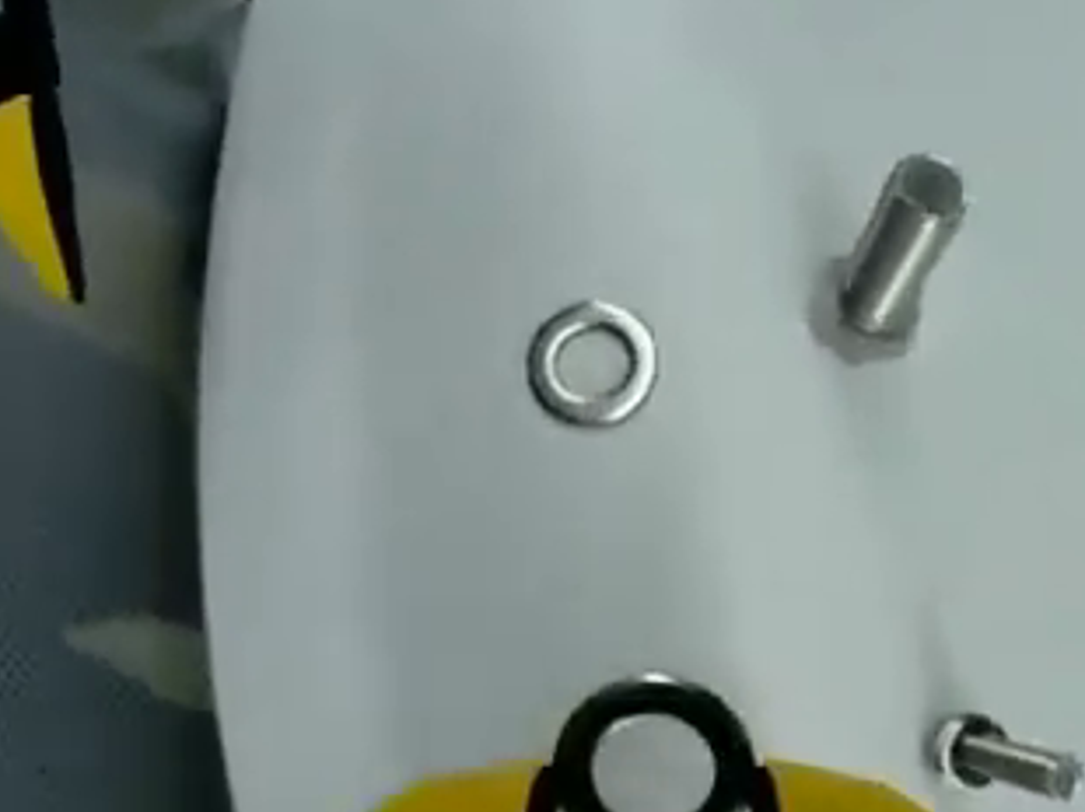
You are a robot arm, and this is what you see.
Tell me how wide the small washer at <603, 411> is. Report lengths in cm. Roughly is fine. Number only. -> 4
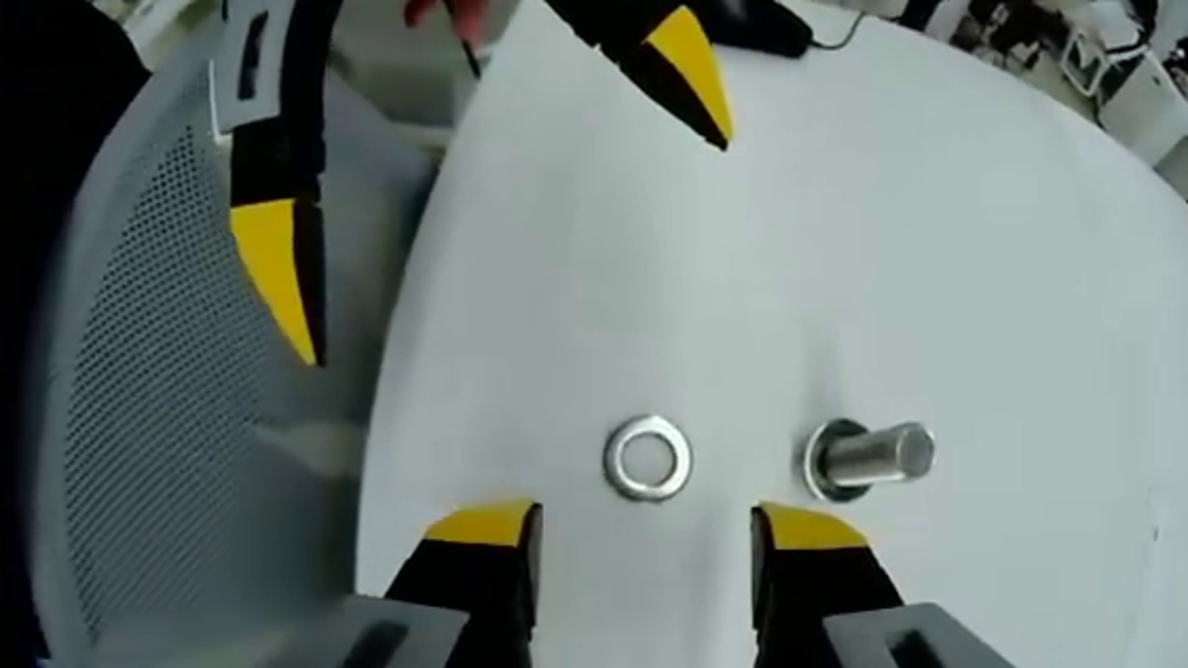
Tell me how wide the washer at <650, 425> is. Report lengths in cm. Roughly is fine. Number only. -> 4
